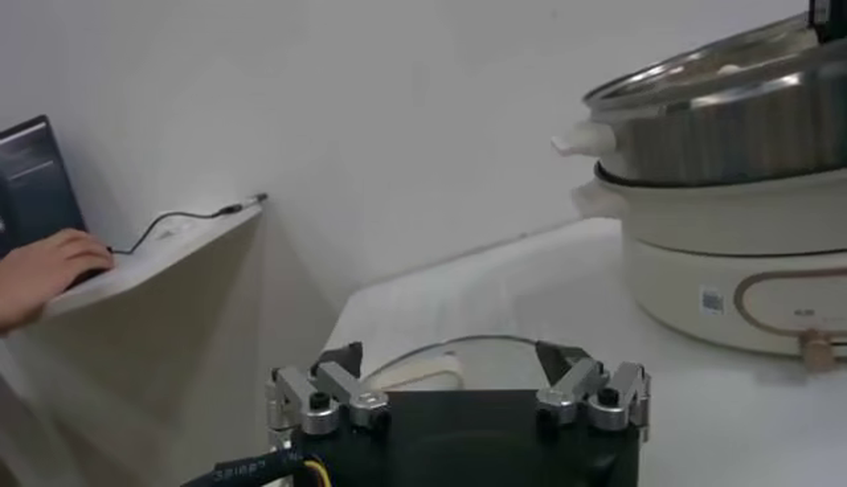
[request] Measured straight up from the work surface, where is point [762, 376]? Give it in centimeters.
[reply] Its height is 0.0 centimeters.
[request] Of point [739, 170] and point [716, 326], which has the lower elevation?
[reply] It's point [716, 326].
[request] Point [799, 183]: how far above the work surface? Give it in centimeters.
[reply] It's 14.9 centimeters up.
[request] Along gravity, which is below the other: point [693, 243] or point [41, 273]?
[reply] It's point [693, 243].
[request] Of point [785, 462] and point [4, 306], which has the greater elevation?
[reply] Point [4, 306] is higher.
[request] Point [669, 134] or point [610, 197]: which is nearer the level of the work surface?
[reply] It's point [610, 197].
